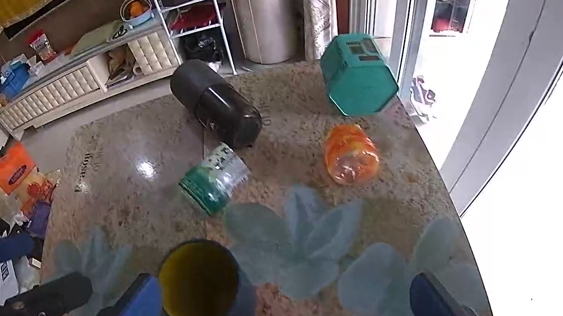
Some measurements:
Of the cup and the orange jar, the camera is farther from the orange jar.
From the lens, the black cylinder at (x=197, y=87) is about 41.1 centimeters away.
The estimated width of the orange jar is 6.4 centimeters.
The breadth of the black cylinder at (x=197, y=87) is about 7.0 centimeters.
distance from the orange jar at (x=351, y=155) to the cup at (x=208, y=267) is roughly 19.9 centimeters
